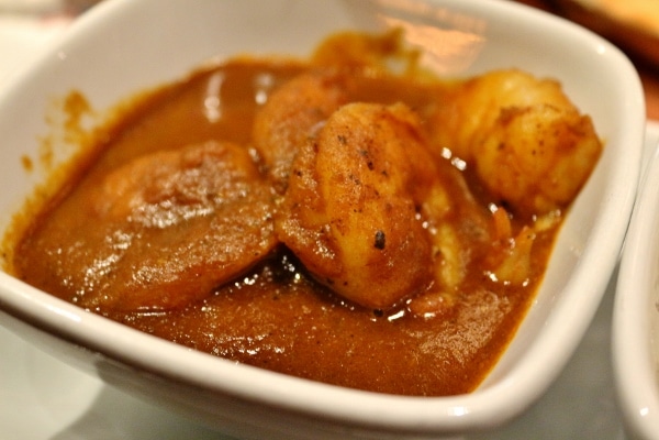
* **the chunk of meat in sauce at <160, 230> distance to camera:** 19.8 cm
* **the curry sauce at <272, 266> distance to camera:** 19.5 cm
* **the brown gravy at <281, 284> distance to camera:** 19.3 cm
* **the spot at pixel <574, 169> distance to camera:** 19.7 cm
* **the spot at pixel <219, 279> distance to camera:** 18.9 cm
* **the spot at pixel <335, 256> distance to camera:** 18.3 cm
